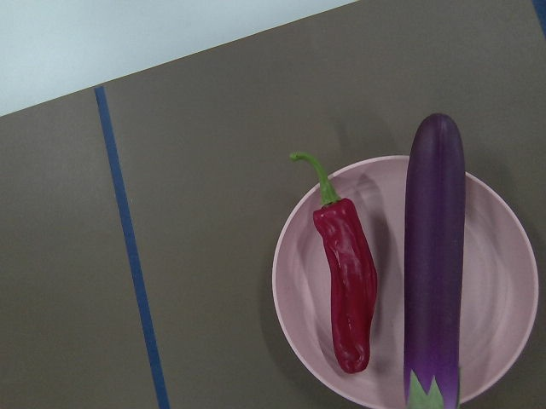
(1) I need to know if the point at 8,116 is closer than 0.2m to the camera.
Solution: no
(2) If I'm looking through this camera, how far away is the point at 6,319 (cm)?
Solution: 39.0cm
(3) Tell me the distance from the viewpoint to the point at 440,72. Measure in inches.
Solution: 13.8in
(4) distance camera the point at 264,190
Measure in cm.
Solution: 36.4cm
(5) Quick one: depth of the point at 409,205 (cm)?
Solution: 29.9cm
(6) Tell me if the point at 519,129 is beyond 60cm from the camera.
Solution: no
